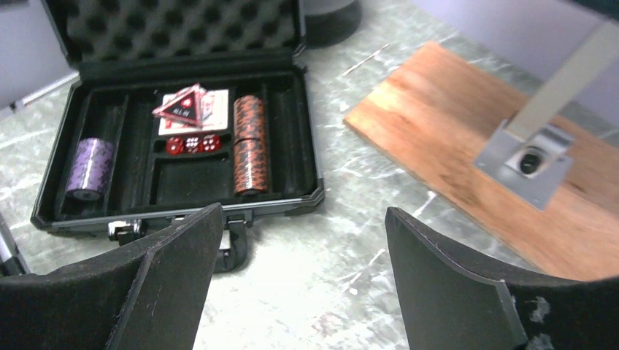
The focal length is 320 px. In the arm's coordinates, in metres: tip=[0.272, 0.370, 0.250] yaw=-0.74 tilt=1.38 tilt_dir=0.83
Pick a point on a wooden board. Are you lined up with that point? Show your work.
Wooden board: at (428, 117)
Where the gripper would land if lowered straight down: (312, 292)
Gap right in the picture ≈ 0.165 m
Gap up in the picture ≈ 0.235 m
Picture right, in the arm's axes = (cos(yaw), sin(yaw)) = (cos(-0.74), sin(-0.74)) = (0.738, -0.674)
Picture up, in the arm's axes = (-sin(yaw), cos(yaw)) = (0.674, 0.738)
Move = gap right × picture right + gap up × picture up = 0.165 × (0.738, -0.674) + 0.235 × (0.674, 0.738) = (0.280, 0.062) m
Target = tip + move = (0.272, 0.370) + (0.280, 0.062) = (0.552, 0.432) m
Length of the move = √(0.280² + 0.062²) = 0.287 m
Lined up (within 0.02 m)? 0.287 ≥ 0.02, so no
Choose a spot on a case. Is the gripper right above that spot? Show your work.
Case: at (147, 47)
Where the gripper would land if lowered straight down: (312, 292)
Gap right in the picture ≈ -0.229 m
Gap up in the picture ≈ 0.309 m
Picture right, in the arm's axes = (cos(yaw), sin(yaw)) = (cos(-0.74), sin(-0.74)) = (0.738, -0.674)
Picture up, in the arm's axes = (-sin(yaw), cos(yaw)) = (0.674, 0.738)
Move = gap right × picture right + gap up × picture up = -0.229 × (0.738, -0.674) + 0.309 × (0.674, 0.738) = (0.039, 0.382) m
Target = tip + move = (0.272, 0.370) + (0.039, 0.382) = (0.311, 0.752) m
Length of the move = √(0.039² + 0.382²) = 0.384 m
Lined up (within 0.02 m)? 0.384 ≥ 0.02, so no
